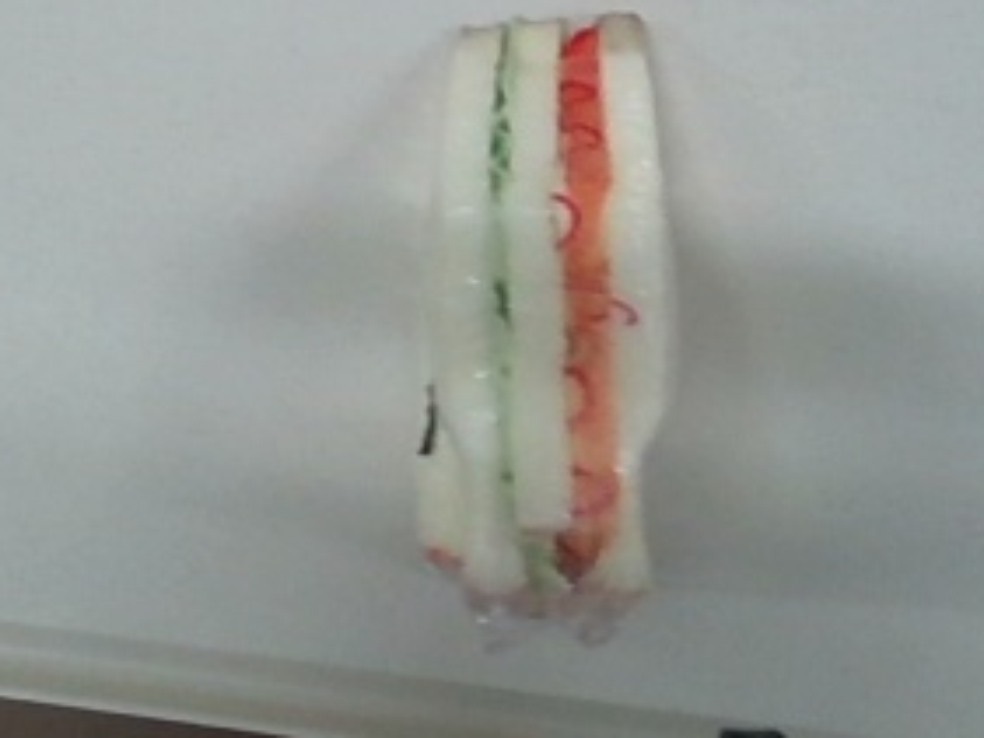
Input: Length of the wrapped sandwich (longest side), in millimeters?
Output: 145 millimetres.
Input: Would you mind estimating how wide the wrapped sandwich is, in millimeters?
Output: 56 millimetres.
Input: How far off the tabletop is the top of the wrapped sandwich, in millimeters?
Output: 66 millimetres.
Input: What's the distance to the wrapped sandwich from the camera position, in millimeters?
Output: 306 millimetres.
